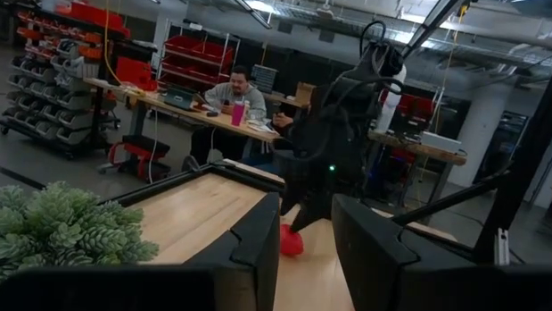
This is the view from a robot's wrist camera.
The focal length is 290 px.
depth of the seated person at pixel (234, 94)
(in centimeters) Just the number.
288.6
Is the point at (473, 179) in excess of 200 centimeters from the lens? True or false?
true
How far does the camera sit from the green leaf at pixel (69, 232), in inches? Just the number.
8.9
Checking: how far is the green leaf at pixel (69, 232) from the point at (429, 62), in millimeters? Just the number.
5511
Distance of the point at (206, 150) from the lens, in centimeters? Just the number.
281.7
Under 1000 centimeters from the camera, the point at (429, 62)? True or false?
true
